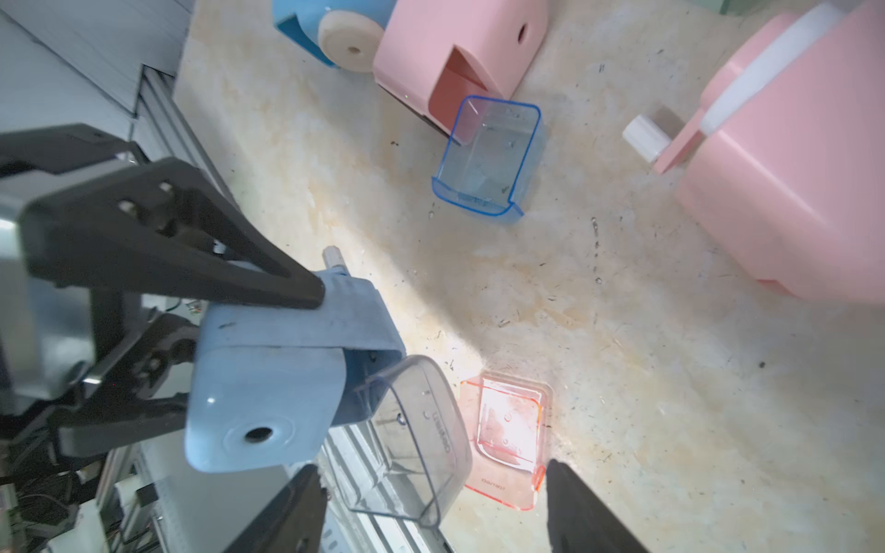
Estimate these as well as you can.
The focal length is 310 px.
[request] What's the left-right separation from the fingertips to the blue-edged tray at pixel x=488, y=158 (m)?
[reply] 0.032 m right
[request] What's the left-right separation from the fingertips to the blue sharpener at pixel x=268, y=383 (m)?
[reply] 0.055 m left
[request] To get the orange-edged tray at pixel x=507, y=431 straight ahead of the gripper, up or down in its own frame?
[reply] down
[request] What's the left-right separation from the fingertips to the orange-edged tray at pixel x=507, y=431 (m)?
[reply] 0.046 m right
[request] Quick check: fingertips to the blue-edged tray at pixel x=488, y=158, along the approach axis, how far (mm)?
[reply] 153 mm
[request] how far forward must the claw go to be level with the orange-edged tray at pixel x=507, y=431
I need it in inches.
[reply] 3.3 in
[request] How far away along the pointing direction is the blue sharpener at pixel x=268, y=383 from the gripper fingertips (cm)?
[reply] 1.4 cm
